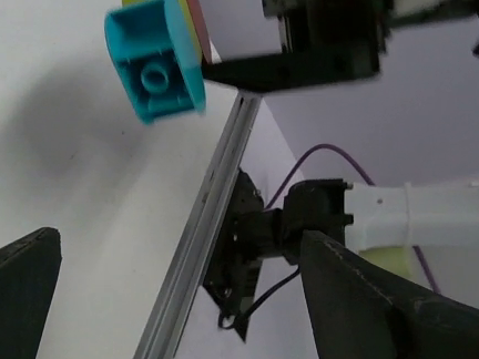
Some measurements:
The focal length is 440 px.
Would moving the gripper 40 millimeters in its pointing direction leave it still before the cyan lego @ column 149, row 39?
Yes.
Gripper aimed at the cyan lego @ column 149, row 39, within 9.6 millimeters?
No.
